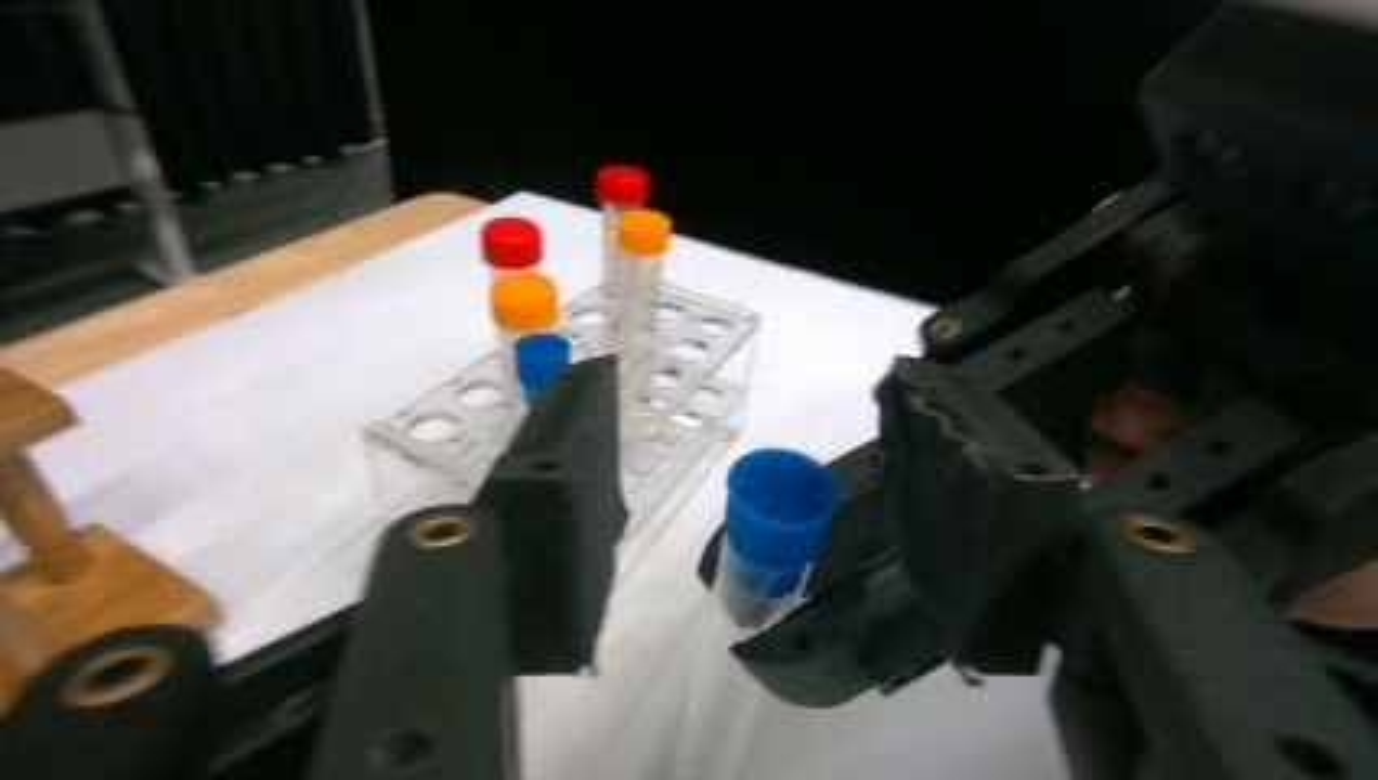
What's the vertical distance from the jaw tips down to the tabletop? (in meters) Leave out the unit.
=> 0.153
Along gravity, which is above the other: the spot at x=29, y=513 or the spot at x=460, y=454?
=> spot at x=460, y=454
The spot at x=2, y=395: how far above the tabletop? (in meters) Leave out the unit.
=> 0.085
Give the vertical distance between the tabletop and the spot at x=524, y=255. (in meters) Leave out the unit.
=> 0.120
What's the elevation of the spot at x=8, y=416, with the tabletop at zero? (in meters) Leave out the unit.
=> 0.085
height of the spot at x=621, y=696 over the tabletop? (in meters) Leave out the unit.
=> 0.000
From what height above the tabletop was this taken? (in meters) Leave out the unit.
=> 0.222
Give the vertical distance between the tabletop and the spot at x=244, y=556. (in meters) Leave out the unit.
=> 0.000
